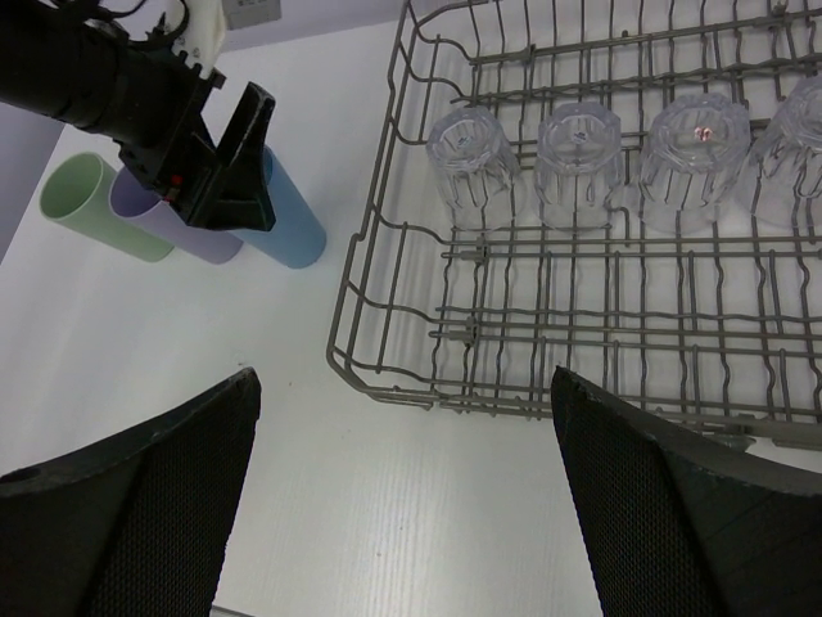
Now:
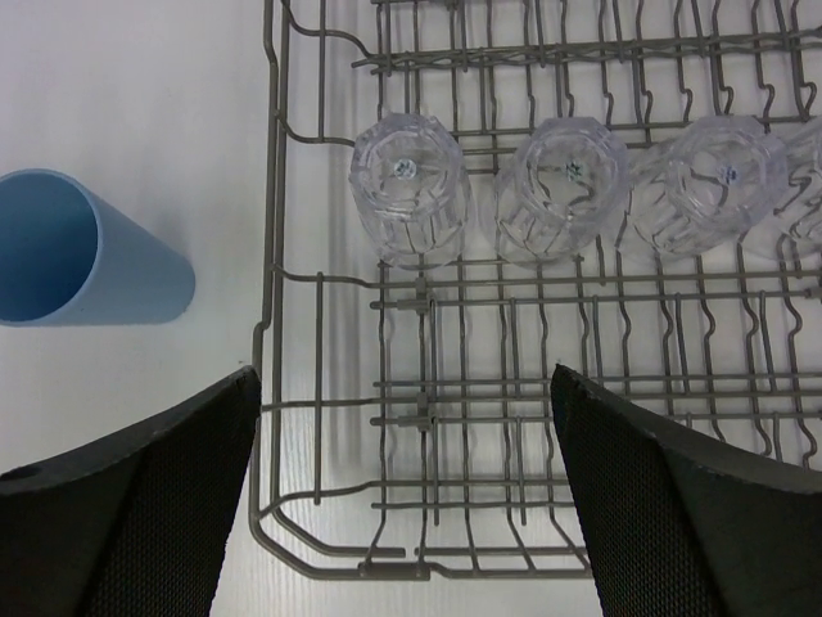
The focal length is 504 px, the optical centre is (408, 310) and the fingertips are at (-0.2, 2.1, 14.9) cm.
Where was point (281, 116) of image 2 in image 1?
[393, 122]
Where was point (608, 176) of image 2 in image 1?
[606, 140]
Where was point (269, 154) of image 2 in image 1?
[381, 140]
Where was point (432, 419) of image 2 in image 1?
[474, 334]
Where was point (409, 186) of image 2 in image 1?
[465, 152]
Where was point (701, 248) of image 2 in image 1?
[702, 205]
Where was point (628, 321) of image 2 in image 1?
[647, 273]
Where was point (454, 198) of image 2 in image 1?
[495, 160]
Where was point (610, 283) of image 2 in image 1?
[634, 244]
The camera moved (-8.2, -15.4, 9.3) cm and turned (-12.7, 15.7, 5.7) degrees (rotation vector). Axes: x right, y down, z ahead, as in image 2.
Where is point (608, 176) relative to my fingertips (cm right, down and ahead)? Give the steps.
In image 1: (606, 140)
Lens distortion: small
Without the rotation = (606, 140) rotated by (12.7, -15.7, -5.7) degrees = (447, 6)
Shift in y = 6 - 176 = -170 px
Pixels from centre = 6 - 310 = -304 px
Depth = (focal length * move down - pixels from centre * move ahead) / shift = (504 * (-15.4) - (-304) * 9.3) / (-170) = (-7761.6 - (-2827.2)) / (-170) = -4934.4 / (-170) = 29.0 cm
Right of the camera = (x - centre x) * depth / focal length = (608 - 408) * 29.0 / 504 = 11.5 cm
Down from the camera = (y - centre y) * depth / focal length = (176 - 310) * 29.0 / 504 = -7.7 cm
Offset = (right, down, depth) - fingertips = (11.5, -7.7, 29.0) - (-0.2, 2.1, 14.9) = (11.7, -9.8, 14.1) cm
Between the fingers? no
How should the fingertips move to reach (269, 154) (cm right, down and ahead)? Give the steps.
In image 1: (381, 140)
Lens distortion: small
Without the rotation = (381, 140) rotated by (12.7, -15.7, -5.7) degrees = (198, -2)
Shift in y = -2 - 154 = -156 px
Pixels from centre = -2 - 310 = -312 px
Depth = (focal length * move down - pixels from centre * move ahead) / shift = (504 * (-15.4) - (-312) * 9.3) / (-156) = (-7761.6 - (-2901.6)) / (-156) = -4860 / (-156) = 31.2 cm
Right of the camera = (x - centre x) * depth / focal length = (269 - 408) * 31.2 / 504 = -8.6 cm
Down from the camera = (y - centre y) * depth / focal length = (154 - 310) * 31.2 / 504 = -9.7 cm
Offset = (right, down, depth) - fingertips = (-8.6, -9.7, 31.2) - (-0.2, 2.1, 14.9) = (-8.4, -11.8, 16.3) cm
Between the fingers? no
